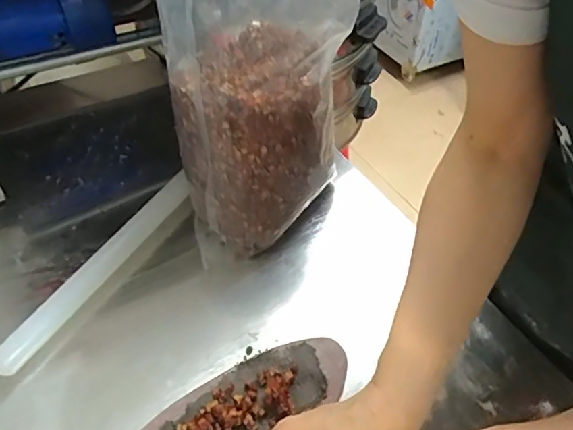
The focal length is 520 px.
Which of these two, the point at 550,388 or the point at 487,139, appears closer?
the point at 487,139

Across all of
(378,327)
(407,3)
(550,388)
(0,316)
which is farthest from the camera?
(407,3)

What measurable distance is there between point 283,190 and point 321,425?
0.790ft

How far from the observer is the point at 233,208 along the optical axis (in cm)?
52.9

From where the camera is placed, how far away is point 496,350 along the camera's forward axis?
0.49 meters

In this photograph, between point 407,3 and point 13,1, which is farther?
point 407,3

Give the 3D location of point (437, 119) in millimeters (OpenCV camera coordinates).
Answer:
(613, -388, 2033)

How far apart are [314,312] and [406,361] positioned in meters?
1.13

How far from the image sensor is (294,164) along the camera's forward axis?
52.1cm

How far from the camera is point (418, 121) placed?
6.529 feet

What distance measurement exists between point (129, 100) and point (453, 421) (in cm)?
63.8

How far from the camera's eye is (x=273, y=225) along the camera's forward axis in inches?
21.54

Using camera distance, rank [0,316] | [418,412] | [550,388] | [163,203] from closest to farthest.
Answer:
[418,412] < [550,388] < [0,316] < [163,203]

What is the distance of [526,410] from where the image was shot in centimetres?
45.1

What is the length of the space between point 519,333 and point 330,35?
351mm

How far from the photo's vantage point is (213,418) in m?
0.44

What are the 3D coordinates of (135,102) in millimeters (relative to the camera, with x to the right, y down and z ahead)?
(-229, -173, 797)

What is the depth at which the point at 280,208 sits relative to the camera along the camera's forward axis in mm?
537

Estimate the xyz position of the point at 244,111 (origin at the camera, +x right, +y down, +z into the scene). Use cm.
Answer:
(-3.7, -9.3, 46.2)

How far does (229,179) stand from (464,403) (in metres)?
0.30

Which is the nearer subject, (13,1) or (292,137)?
(292,137)

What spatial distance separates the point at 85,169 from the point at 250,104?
292mm

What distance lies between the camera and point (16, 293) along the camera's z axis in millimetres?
524
